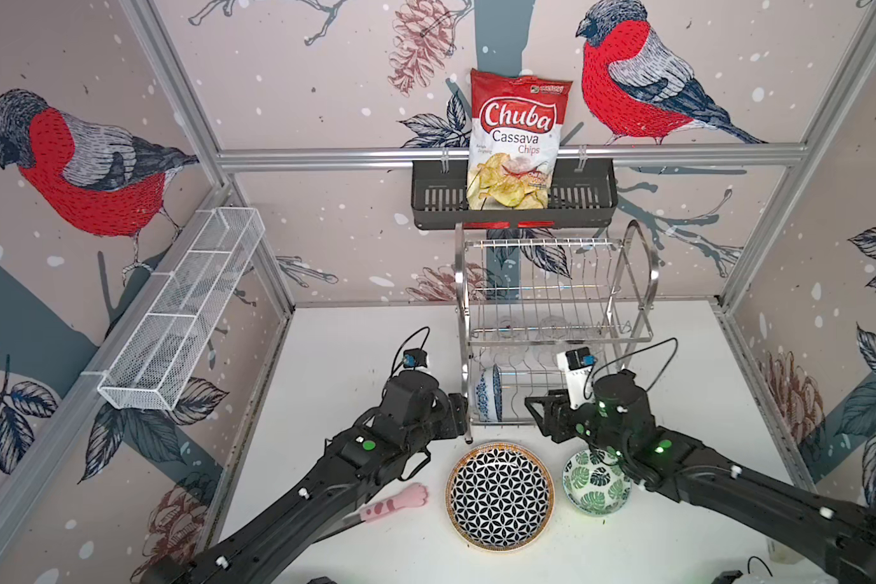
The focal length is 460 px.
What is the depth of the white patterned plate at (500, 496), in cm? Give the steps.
Physical span ≈ 19.9 cm
Edges: (462, 458), (538, 535)
Apparent span = √((538 − 462)² + (535 − 458)²) = 108 px
Distance from the camera = focal length × physical span ÷ apparent span = 460 × 19.9 ÷ 108 = 84.8 cm
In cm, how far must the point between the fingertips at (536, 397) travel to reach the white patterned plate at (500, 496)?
21.2
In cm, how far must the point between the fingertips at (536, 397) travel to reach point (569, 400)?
10.9
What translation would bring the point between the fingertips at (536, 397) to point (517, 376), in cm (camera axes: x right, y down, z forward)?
-1.9, -2.2, 20.1
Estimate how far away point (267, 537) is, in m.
0.46
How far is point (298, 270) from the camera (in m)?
1.20
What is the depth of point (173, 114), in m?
0.86
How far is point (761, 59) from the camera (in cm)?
83.9
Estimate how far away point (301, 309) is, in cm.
125.2
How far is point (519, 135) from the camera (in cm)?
85.4
